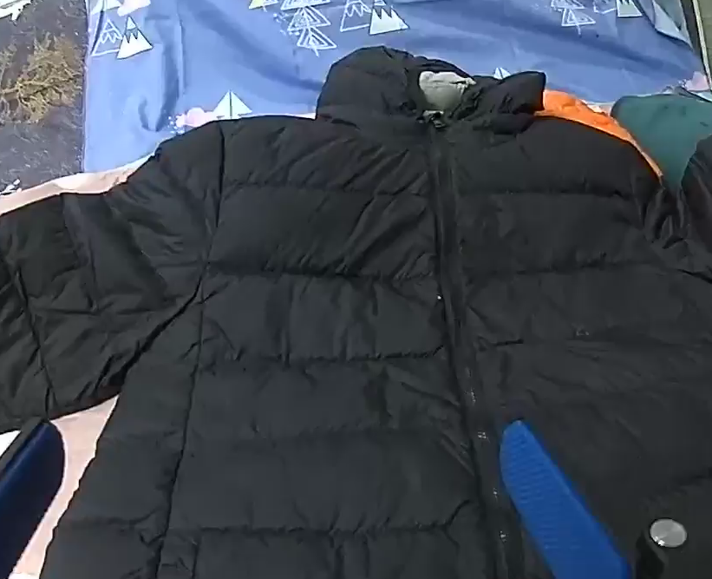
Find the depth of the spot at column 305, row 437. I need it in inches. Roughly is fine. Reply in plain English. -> The spot at column 305, row 437 appears at a camera distance of 12 inches.
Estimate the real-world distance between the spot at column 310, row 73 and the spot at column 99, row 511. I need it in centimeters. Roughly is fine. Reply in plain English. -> The real-world distance between the spot at column 310, row 73 and the spot at column 99, row 511 is approximately 99 centimeters.
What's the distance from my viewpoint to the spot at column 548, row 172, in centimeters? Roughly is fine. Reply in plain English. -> The estimated depth of the spot at column 548, row 172 from the camera is 44 centimeters.
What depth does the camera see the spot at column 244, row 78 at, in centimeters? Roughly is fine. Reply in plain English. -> The z-distance from the camera to the spot at column 244, row 78 is 107 centimeters.
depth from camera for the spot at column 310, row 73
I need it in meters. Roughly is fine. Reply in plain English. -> Measured from the camera, the spot at column 310, row 73 is 1.06 meters away.
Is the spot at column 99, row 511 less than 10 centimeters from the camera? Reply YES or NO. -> NO
